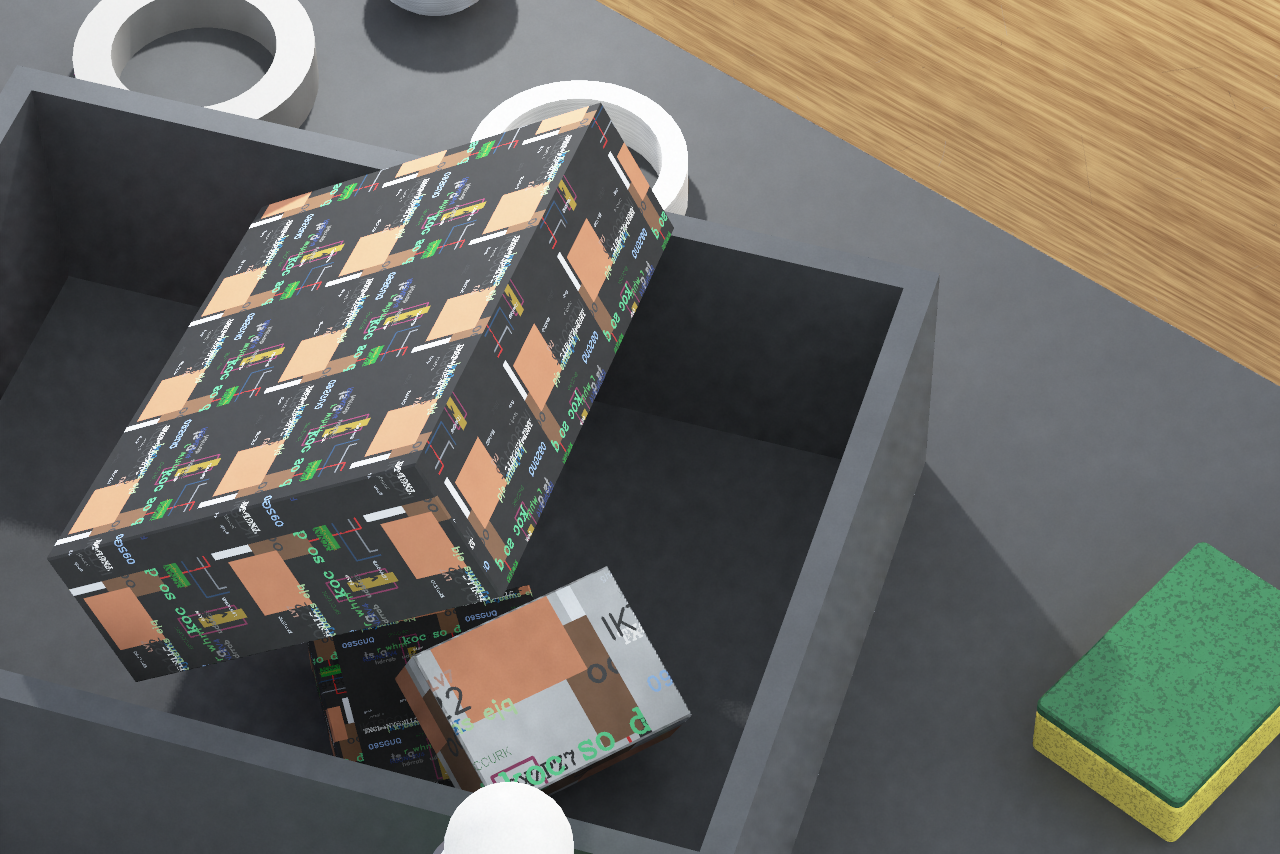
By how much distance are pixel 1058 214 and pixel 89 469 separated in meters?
0.796

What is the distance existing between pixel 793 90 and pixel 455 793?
103.0 centimetres

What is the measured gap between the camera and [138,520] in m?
1.349

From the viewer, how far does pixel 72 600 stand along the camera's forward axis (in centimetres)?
151.8

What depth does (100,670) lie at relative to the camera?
58.90 inches

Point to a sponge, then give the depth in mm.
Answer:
[1172,694], 1448 mm

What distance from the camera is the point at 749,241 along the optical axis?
4.862ft

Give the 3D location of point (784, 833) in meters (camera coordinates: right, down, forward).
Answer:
(0.055, 0.155, 1.410)

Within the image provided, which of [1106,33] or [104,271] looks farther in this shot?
[1106,33]

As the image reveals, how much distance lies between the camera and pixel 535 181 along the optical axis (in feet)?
4.650

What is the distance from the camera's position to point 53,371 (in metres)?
1.597

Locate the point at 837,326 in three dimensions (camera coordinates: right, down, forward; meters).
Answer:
(0.080, -0.041, 1.495)

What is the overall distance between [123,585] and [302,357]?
111mm

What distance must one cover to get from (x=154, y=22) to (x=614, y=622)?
0.444 metres

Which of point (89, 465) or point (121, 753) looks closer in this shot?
point (121, 753)

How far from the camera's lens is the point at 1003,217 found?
2.218 m

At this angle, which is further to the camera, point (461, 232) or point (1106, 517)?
point (1106, 517)

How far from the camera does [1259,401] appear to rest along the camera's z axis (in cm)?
158.1
